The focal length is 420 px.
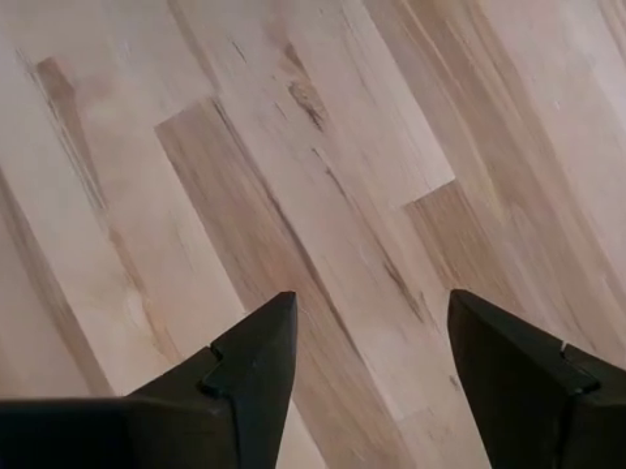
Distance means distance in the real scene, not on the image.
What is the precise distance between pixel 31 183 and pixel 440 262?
0.232m

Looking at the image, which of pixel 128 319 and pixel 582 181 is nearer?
pixel 582 181

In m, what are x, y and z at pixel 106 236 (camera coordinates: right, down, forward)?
(-0.115, 0.001, 0.243)

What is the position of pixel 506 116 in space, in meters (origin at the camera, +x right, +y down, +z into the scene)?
(0.101, -0.062, 0.216)

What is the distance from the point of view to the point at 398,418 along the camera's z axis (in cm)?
22.4

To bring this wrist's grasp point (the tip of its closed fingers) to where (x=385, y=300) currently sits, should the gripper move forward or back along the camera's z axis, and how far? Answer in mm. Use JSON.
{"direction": "forward", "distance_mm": 116}

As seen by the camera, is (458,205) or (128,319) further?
(128,319)

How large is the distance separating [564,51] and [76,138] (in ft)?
0.880

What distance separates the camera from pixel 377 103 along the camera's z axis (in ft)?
0.737

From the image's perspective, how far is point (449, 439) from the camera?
0.220 m

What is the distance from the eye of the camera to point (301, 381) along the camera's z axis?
0.754 ft

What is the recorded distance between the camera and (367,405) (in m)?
0.226

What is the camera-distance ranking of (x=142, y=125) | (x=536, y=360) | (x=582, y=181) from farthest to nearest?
(x=142, y=125) > (x=582, y=181) > (x=536, y=360)

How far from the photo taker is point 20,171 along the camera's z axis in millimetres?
248

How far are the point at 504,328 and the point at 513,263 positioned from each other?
0.501ft

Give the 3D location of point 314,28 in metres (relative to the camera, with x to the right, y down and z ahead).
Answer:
(0.001, -0.111, 0.228)

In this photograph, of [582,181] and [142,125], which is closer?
[582,181]

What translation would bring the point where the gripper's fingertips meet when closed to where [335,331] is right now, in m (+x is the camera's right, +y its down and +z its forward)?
(-0.004, 0.033, 0.119)

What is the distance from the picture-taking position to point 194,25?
23.6cm

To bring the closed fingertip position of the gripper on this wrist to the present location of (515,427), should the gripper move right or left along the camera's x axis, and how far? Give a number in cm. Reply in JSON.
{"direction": "right", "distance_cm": 1.9}

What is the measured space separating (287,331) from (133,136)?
192mm

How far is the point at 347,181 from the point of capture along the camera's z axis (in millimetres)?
227

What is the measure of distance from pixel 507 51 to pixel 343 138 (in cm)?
9.7

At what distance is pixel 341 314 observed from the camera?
0.227 metres

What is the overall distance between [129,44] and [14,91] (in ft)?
0.236

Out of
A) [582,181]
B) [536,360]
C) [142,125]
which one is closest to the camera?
[536,360]

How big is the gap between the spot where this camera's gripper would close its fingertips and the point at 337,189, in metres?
0.127
